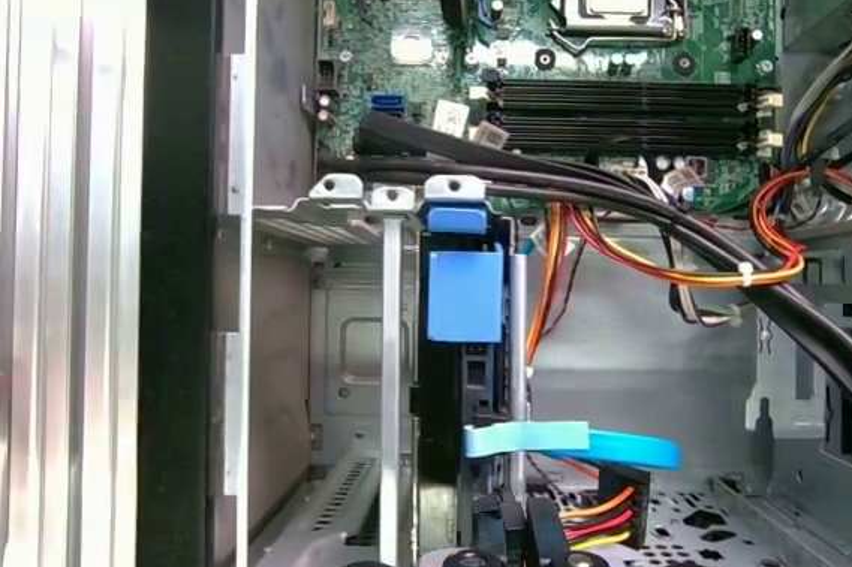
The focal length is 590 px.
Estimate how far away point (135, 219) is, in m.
0.330
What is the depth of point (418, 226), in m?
0.185
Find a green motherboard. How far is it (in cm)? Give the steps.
Position in the image: (387, 39)
Edges: (318, 36), (774, 36)
Span in the image = 774 - 318 = 456 px
True span ≈ 24.8 cm
Distance = focal length × true span / span in the image = 590 × 24.8 / 456 = 32.1 cm
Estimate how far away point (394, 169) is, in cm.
25.3
